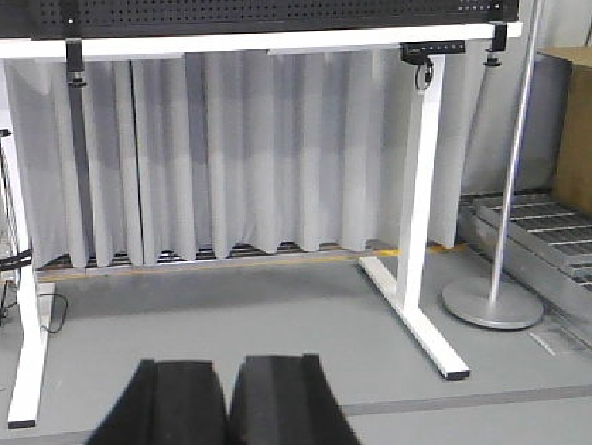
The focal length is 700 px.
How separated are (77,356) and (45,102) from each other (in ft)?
2.515

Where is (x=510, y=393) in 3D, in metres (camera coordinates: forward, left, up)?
(1.711, -0.504, -0.405)

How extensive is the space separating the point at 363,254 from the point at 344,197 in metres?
0.217

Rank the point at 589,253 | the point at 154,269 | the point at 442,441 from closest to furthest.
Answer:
the point at 442,441, the point at 589,253, the point at 154,269

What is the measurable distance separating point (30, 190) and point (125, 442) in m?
2.145

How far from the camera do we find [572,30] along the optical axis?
2.450m

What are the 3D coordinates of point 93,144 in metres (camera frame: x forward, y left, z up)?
(2.029, 0.602, 0.233)

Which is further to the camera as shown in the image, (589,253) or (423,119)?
(589,253)

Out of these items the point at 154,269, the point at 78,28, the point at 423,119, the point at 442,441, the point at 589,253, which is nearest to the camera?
the point at 78,28

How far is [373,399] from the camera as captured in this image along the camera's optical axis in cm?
166.3

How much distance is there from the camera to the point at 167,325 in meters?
1.934

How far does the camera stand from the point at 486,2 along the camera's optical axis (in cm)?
149.2

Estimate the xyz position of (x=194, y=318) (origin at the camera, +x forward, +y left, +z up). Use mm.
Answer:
(1974, 292, -277)

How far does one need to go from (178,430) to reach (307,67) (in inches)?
81.91

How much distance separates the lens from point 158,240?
7.310 ft

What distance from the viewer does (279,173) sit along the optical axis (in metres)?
2.266

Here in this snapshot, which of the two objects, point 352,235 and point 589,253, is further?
point 352,235

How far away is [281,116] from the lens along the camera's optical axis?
219.1 centimetres

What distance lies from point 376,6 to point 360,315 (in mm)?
929

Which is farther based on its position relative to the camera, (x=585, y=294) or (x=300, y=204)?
(x=300, y=204)

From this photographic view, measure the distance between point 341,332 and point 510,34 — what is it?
34.54 inches

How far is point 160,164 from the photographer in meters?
2.131

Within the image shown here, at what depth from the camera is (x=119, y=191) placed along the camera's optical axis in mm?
2136
